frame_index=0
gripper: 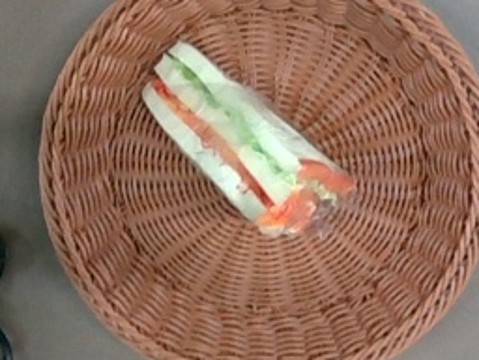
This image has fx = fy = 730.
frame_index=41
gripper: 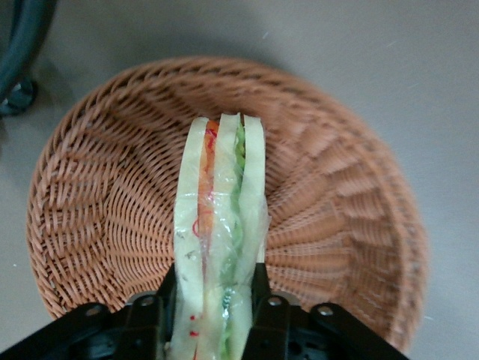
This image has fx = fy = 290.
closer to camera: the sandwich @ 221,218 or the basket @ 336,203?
the sandwich
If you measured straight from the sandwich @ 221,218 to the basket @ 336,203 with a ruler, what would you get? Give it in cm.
around 10.8cm
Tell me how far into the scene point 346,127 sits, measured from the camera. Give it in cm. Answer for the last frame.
around 16.9cm
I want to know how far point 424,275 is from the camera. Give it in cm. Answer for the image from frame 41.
around 18.1cm
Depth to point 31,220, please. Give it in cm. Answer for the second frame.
around 22.4cm
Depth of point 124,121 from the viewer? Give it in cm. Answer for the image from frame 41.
around 21.3cm
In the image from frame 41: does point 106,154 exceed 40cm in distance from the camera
no
